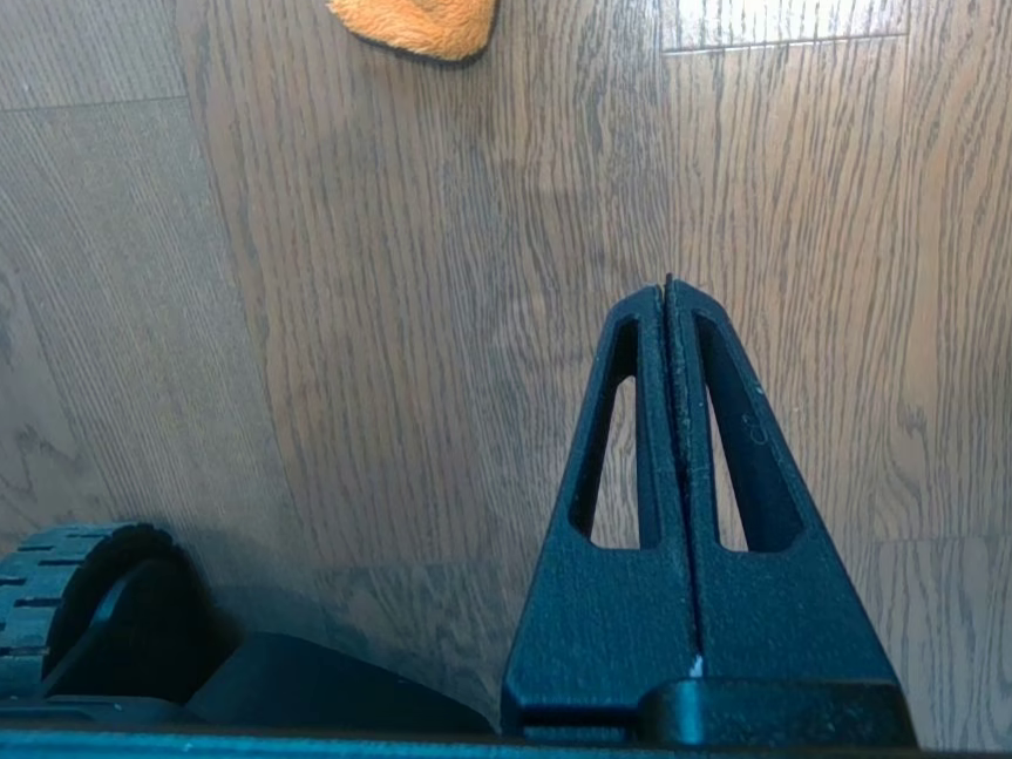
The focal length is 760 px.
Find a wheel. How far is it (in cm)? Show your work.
Position in the image: (55, 575)
Edge pixels: (3, 559), (79, 636)
Apparent size = √((79 - 3)² + (636 - 559)²) = 108 px
True size ≈ 6.3 cm
Distance from the camera = focal length · true size / apparent size = 760 · 6.3 / 108 = 44.3 cm
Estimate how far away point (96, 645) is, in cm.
42.9
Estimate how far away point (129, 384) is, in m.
0.454
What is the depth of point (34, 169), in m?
0.408
